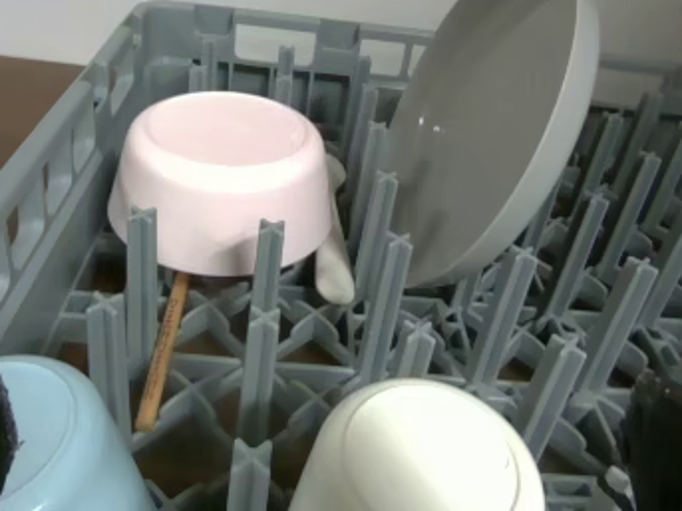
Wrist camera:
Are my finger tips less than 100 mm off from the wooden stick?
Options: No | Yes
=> No
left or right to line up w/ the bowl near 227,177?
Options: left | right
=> left
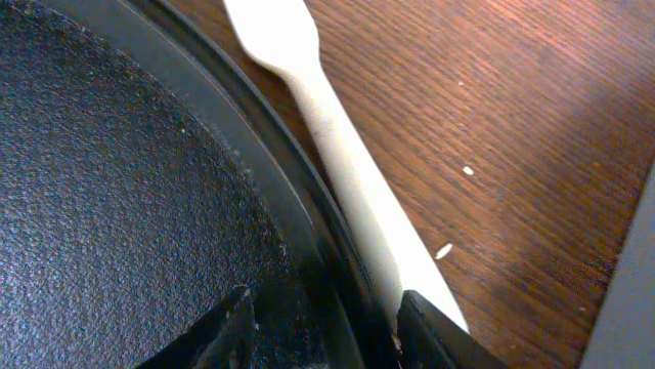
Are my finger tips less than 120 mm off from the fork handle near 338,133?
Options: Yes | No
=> Yes
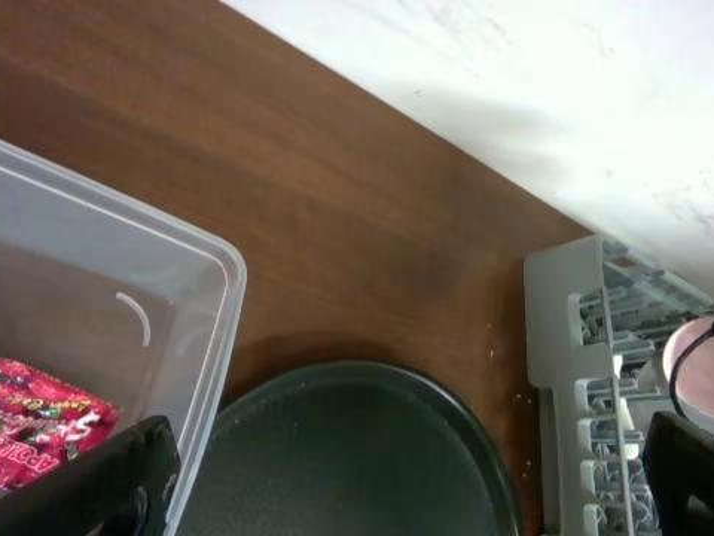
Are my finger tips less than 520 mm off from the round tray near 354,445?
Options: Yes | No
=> Yes
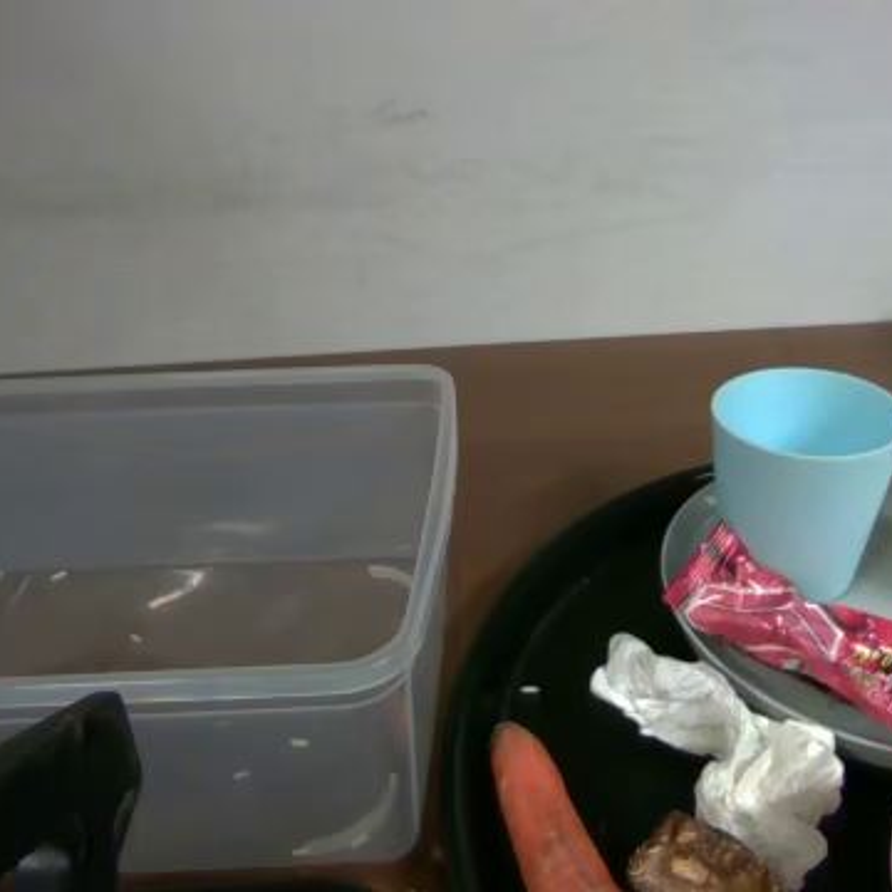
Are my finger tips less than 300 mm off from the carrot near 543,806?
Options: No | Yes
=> Yes
